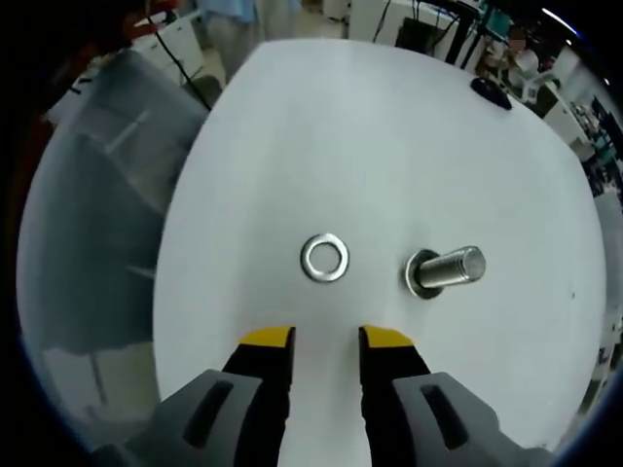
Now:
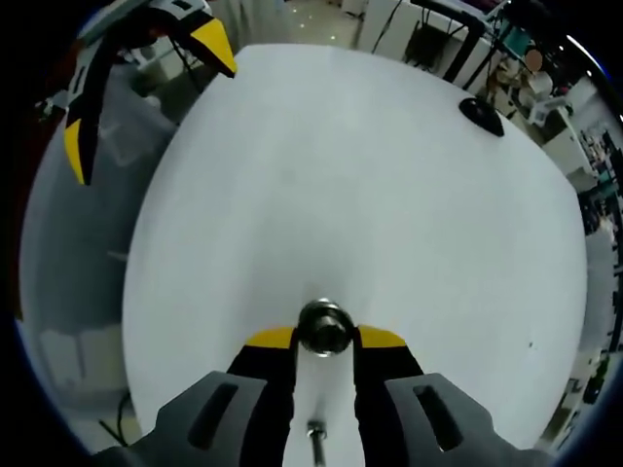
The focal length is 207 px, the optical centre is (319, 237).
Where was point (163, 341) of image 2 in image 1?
[216, 350]
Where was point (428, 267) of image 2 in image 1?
[493, 219]
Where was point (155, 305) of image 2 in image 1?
[203, 303]
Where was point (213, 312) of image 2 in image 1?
[293, 295]
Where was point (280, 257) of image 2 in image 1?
[368, 217]
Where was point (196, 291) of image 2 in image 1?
[265, 273]
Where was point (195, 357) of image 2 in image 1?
hidden
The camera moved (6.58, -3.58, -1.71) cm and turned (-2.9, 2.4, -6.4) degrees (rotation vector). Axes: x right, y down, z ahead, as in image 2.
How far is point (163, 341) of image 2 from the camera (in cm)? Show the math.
Match in image 1: (216, 350)
Lens distortion: too large to triangulate
Estimated depth ≈ 14.6 cm
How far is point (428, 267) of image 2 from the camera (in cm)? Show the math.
Match in image 1: (493, 219)
Lens distortion: too large to triangulate
Estimated depth ≈ 17.8 cm
